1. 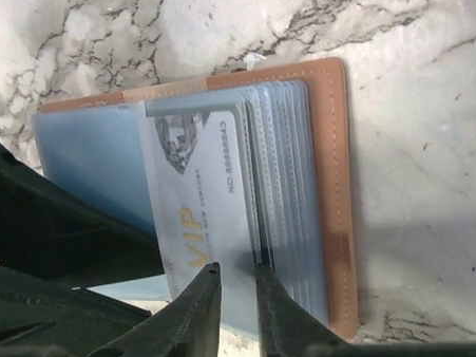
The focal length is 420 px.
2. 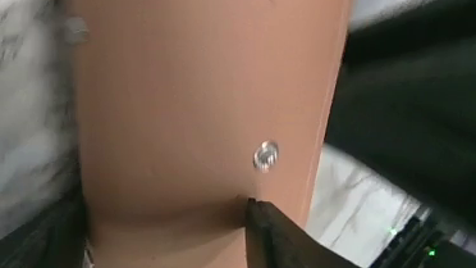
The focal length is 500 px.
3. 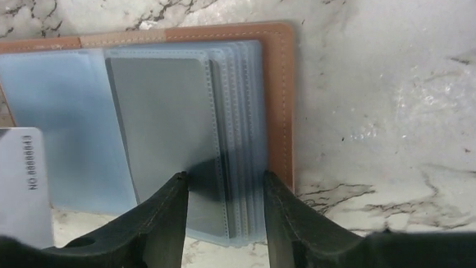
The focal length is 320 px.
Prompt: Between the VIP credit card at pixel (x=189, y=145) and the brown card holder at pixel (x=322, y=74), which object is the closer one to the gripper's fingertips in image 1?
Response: VIP credit card

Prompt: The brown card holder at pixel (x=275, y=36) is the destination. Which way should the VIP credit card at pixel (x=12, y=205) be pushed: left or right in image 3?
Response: right

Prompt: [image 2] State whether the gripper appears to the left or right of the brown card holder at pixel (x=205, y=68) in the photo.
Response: left

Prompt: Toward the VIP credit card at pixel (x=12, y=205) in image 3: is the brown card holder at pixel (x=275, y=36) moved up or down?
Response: down

